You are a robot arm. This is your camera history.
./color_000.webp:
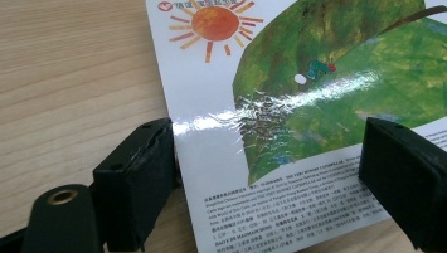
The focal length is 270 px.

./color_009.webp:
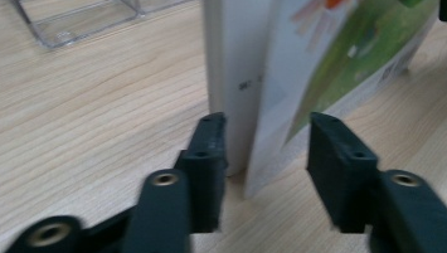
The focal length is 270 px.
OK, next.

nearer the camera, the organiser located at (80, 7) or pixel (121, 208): pixel (121, 208)
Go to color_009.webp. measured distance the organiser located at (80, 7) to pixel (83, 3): 0.3 inches
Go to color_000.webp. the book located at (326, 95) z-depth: 4.4 inches
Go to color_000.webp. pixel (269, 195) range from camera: 3.5 inches
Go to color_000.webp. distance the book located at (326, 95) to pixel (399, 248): 2.7 inches
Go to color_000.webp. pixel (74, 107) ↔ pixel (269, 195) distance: 3.5 inches
